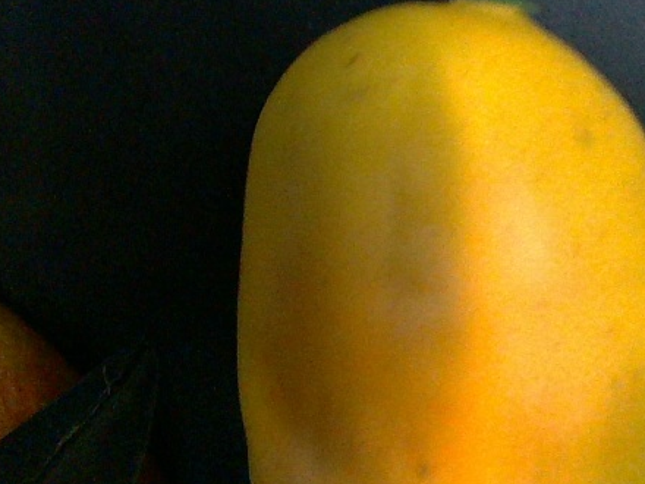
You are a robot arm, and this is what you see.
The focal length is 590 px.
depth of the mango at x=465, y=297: 2.4 inches
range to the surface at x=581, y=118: 2.5 inches
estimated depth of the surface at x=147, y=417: 3.8 inches
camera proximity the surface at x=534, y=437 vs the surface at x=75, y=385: the surface at x=534, y=437
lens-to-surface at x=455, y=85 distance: 2.5 inches
